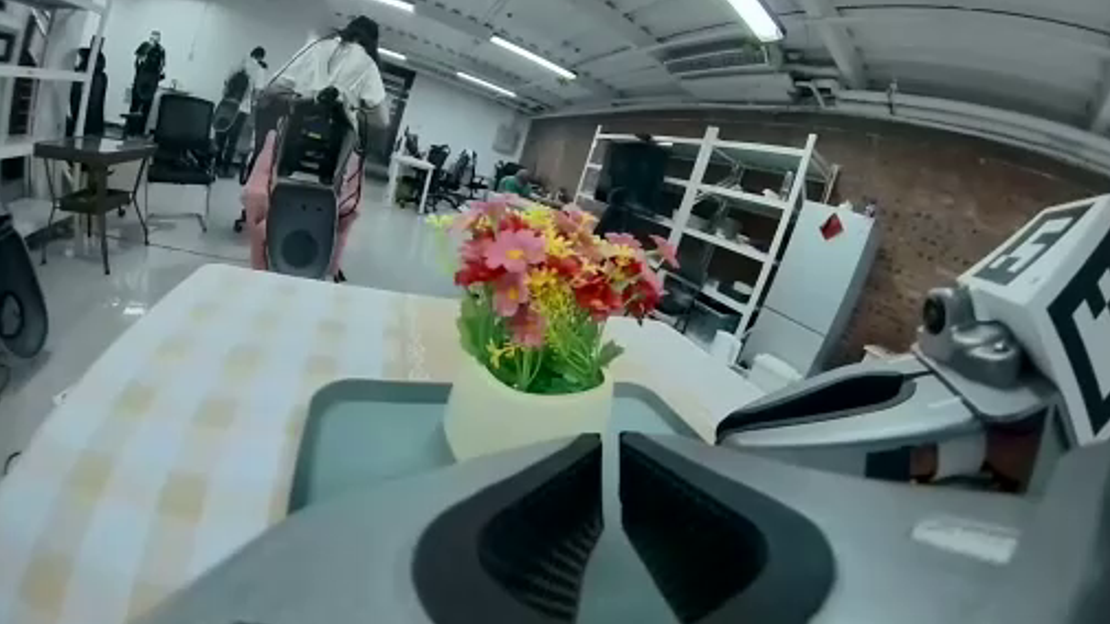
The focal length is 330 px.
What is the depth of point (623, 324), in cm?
64.9
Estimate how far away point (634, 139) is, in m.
3.512
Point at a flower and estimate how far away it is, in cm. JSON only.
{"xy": [513, 251], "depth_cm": 17.0}
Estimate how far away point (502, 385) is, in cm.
19.6
